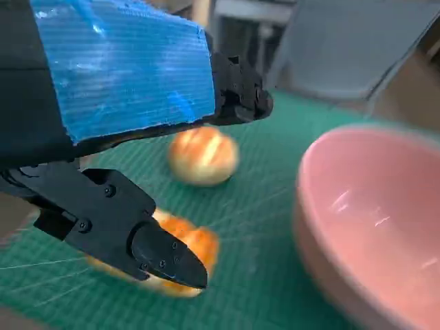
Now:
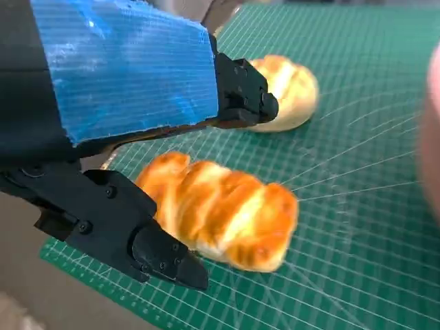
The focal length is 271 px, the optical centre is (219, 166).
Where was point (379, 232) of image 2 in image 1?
[270, 268]
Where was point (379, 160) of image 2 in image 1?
[274, 215]
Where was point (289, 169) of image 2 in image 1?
[210, 218]
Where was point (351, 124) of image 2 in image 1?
[257, 185]
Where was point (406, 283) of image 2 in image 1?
[283, 304]
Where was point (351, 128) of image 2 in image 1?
[257, 188]
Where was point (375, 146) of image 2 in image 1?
[272, 204]
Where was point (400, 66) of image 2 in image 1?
[292, 145]
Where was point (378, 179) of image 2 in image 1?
[272, 229]
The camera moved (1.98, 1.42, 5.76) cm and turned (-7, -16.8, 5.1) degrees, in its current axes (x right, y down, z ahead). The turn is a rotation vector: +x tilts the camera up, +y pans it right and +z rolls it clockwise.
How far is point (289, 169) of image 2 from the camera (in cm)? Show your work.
Match in image 1: (210, 218)
Lens distortion: small
With the camera's turn undone = (210, 218) rotated by (7, 16.8, -5.1) degrees = (294, 182)
Parallax in y = 182 − 169 = 13 px
Pixels from centre = 182 − 166 = 16 px
Depth = (focal length × move down − pixels from centre × move ahead) / parallax = (271 × 1.42 − 16 × 5.76) / 13 = (384.82 − 92.16) / 13 = 292.66 / 13 = 22.5 cm
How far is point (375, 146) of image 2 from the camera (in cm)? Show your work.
Match in image 1: (272, 204)
Lens distortion: small
With the camera's turn undone = (272, 204) rotated by (7, 16.8, -5.1) degrees = (363, 164)
Parallax in y = 164 − 146 = 18 px
Pixels from centre = 164 − 166 = -2 px
Depth = (focal length × move down − pixels from centre × move ahead) / parallax = (271 × 1.42 − (-2) × 5.76) / 18 = (384.82 − (-11.52)) / 18 = 396.34 / 18 = 22.0 cm
